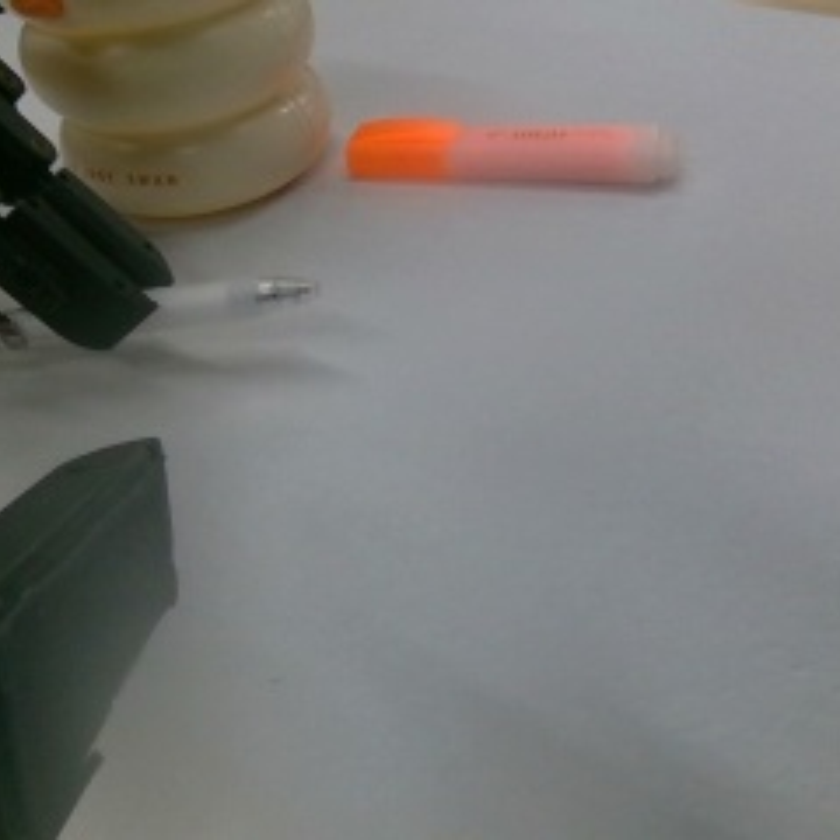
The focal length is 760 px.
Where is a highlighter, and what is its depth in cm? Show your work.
Location: (400, 148)
Edges: (348, 148), (677, 155)
Size in the image = √((677 - 348)² + (155 - 148)²) = 329 px
True size ≈ 11.8 cm
Depth = focal length × true size / size in the image = 760 × 11.8 / 329 = 27.3 cm
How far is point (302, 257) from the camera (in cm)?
25.3
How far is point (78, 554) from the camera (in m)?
0.070
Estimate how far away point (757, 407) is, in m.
0.186
